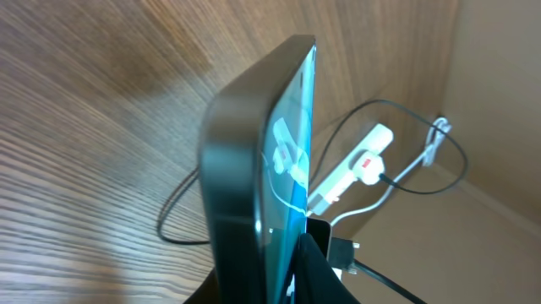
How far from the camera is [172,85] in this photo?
0.754 feet

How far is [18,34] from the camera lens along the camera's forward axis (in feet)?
0.517

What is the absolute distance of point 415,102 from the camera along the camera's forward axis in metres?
0.546

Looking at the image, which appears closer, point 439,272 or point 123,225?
point 123,225

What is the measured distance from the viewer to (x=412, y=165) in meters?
0.758

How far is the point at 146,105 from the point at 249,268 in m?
0.210

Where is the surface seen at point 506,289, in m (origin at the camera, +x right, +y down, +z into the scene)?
(0.566, 0.328, 0.652)

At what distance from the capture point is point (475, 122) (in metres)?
0.608

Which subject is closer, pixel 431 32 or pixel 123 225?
pixel 123 225

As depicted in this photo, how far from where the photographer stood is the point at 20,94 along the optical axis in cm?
17.3

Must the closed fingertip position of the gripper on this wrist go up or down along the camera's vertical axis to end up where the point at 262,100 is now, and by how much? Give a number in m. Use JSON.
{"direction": "up", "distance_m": 0.044}

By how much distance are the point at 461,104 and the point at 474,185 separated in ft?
0.993

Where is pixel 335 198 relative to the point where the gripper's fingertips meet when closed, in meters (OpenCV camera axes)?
(0.121, 0.052, 0.419)

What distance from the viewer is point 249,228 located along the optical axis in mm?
48

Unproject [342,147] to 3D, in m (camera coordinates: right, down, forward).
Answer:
(0.123, -0.009, 0.472)

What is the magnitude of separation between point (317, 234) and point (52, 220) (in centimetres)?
22.6

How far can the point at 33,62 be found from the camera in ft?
0.552

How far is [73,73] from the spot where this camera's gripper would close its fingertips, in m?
0.182

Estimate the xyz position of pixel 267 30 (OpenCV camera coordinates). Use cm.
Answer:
(-0.3, -11.3, 25.4)

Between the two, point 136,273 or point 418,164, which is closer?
point 136,273

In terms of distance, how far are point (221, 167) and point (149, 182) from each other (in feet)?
0.836

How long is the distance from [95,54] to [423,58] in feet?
1.574

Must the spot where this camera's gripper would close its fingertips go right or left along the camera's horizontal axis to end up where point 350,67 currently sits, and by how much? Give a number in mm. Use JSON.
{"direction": "right", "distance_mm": 105}

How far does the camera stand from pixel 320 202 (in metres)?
0.493

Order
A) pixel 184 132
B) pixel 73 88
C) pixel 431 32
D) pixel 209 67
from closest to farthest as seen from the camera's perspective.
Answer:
pixel 73 88
pixel 209 67
pixel 184 132
pixel 431 32

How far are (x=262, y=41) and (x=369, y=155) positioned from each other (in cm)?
30.0

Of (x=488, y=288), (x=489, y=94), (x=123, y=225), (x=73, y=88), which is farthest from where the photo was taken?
(x=488, y=288)
